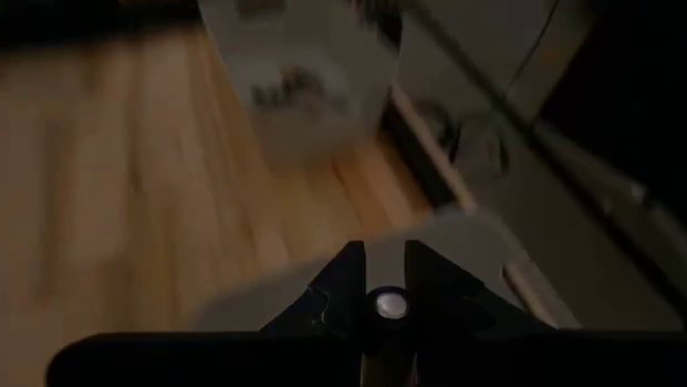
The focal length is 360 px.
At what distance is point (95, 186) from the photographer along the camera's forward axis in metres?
0.327

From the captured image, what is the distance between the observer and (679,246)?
1.267m

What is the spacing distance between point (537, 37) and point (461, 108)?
84.0cm

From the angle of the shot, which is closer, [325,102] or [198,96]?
[325,102]

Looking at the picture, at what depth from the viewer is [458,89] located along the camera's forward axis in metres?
1.746

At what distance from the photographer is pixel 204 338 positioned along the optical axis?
1.35 inches

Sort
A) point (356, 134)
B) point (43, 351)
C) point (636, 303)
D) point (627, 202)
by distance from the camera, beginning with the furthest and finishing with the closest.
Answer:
point (627, 202), point (636, 303), point (356, 134), point (43, 351)

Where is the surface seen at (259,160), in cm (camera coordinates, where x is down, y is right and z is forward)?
(-3.2, -8.2, 35.1)

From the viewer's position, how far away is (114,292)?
10.67 inches

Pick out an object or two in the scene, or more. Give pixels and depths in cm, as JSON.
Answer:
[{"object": "battery", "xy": [391, 305], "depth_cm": 8.8}]

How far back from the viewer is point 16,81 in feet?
1.338

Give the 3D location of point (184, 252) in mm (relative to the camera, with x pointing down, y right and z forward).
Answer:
(48, -129, 292)

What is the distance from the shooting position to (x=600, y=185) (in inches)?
56.10

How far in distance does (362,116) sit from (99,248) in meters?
0.245

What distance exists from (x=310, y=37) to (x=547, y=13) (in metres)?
2.371

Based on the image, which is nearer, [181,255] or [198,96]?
[181,255]

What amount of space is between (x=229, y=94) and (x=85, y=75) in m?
0.174

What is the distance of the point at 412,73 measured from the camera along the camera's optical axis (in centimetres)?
181.0
